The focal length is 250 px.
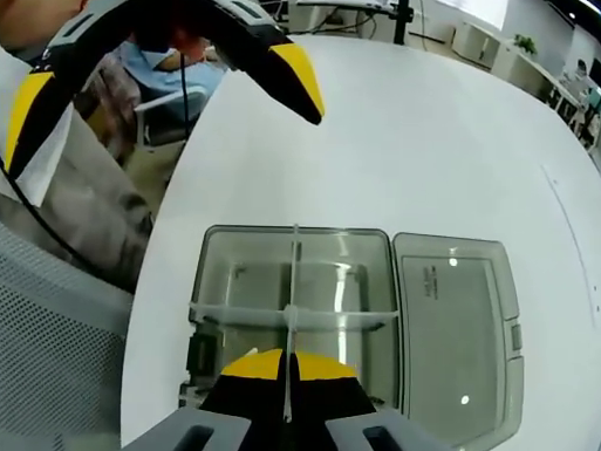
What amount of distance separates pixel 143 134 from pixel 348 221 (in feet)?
3.202

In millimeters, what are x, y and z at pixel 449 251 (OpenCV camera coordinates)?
(111, 17, 160)

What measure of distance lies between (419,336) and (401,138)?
228mm

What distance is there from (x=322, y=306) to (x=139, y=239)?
25.8 cm

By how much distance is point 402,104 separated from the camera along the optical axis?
31.7cm

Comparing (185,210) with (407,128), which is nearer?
(185,210)

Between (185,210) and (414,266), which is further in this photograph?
(185,210)

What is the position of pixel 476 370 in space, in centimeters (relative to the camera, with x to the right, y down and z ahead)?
(12.6, 9.8, 11.9)

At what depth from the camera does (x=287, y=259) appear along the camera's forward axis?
7.14 inches

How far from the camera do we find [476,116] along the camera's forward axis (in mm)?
325

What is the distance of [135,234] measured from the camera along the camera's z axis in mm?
271

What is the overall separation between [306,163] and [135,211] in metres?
0.241

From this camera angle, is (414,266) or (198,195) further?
(198,195)

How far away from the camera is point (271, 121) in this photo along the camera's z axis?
0.287 metres

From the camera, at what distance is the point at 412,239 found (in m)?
0.157

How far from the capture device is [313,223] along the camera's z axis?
208 millimetres

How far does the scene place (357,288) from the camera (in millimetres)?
175
